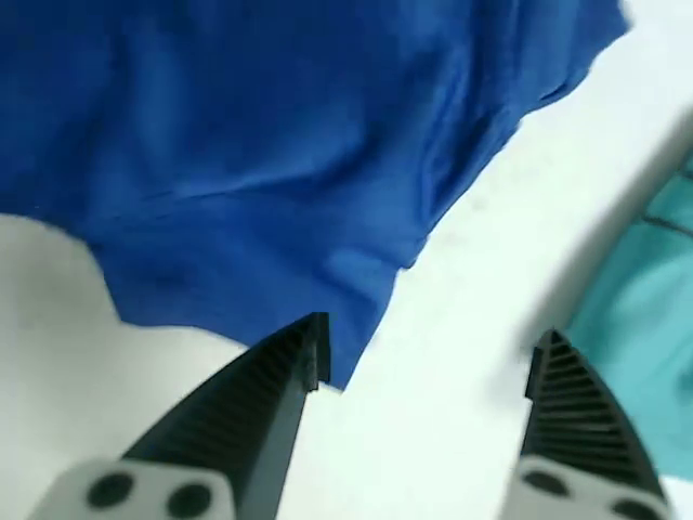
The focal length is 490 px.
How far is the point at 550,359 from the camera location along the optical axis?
111mm

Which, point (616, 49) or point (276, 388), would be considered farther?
point (616, 49)

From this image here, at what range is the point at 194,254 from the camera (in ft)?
0.666

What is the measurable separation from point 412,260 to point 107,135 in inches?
4.99

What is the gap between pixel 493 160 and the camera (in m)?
0.187

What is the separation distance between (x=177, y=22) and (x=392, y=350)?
0.154 m

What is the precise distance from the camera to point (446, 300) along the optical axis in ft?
0.683

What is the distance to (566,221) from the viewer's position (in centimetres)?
19.5

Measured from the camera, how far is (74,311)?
8.41 inches

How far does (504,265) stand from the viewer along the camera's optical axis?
0.202 m

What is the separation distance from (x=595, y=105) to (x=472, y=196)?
0.176ft

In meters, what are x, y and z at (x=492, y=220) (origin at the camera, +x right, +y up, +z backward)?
(0.054, 0.016, -0.195)

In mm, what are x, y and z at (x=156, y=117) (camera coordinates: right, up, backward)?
(-75, 53, -183)

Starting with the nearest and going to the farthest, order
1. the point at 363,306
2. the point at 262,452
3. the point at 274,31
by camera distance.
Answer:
the point at 262,452, the point at 274,31, the point at 363,306

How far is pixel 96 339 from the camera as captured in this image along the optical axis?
0.716 feet

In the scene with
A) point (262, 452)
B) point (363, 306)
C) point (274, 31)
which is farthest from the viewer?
point (363, 306)

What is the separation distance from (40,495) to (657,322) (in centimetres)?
30.2

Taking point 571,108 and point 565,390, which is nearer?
point 565,390

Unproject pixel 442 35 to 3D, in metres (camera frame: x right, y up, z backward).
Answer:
(0.030, 0.079, -0.172)

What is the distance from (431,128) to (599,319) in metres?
0.097

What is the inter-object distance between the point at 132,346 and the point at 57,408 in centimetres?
5.4

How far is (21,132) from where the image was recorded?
0.185 metres
